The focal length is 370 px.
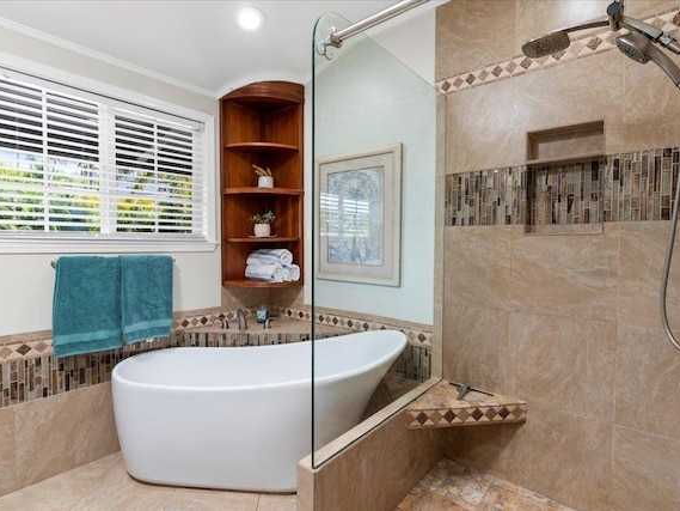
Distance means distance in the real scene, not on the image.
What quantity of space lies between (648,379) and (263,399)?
1.63 m

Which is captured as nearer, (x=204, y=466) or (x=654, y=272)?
(x=654, y=272)

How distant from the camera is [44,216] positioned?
2.06 m

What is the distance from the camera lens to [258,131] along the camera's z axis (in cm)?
297

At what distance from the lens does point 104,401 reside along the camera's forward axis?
7.38 ft

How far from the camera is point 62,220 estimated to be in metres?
2.13

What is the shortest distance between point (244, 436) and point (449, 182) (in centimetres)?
164

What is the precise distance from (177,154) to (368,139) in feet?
5.13

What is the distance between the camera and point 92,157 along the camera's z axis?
2230 millimetres

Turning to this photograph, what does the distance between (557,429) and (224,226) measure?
2406 mm

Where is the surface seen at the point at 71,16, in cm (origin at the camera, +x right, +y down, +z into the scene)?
(-135, -121, 195)

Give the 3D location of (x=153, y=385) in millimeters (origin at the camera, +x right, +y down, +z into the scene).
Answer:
(-902, 633, 1852)

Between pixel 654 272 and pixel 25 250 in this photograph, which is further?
pixel 25 250

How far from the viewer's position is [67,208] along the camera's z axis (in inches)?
84.4

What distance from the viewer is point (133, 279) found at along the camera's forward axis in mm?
2267

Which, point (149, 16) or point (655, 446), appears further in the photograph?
point (149, 16)

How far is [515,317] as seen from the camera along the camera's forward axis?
69.3 inches

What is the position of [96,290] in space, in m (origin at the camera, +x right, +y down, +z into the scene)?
(-1.35, 0.19, 2.13)

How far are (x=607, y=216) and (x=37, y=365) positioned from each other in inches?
112

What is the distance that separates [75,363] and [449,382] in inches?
81.8

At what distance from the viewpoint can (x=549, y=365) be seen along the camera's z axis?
1.67 m

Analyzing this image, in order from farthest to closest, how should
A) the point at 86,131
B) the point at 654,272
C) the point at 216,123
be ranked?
the point at 216,123, the point at 86,131, the point at 654,272

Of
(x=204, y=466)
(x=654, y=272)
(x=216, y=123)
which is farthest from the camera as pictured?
(x=216, y=123)
